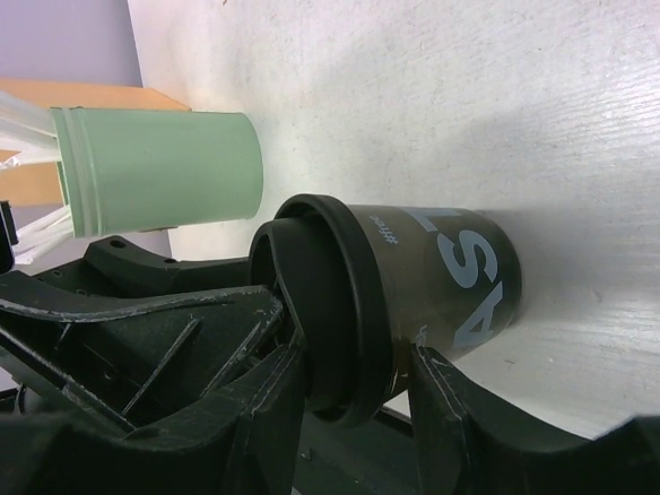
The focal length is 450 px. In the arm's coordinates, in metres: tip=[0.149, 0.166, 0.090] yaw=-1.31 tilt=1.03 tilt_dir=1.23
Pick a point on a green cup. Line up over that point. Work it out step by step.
Green cup: pixel (141, 170)
Going straight down, the gripper lands at: (508, 273)
Error right in the image ≈ -0.283 m
Error up in the image ≈ 0.020 m
Image right, in the arm's axes = (cos(yaw), sin(yaw)) = (cos(-1.31), sin(-1.31)) = (0.258, -0.966)
Image up, in the arm's axes = (-sin(yaw), cos(yaw)) = (0.966, 0.258)
Move = error right · image right + error up · image up = -0.283 · (0.258, -0.966) + 0.020 · (0.966, 0.258) = (-0.054, 0.279) m
Target = tip + move = (0.149, 0.166) + (-0.054, 0.279) = (0.095, 0.445) m
Distance to move = √((-0.054)² + 0.279²) = 0.284 m
Lined up to begin with (within 0.02 m)? 0.284 ≥ 0.02, so no
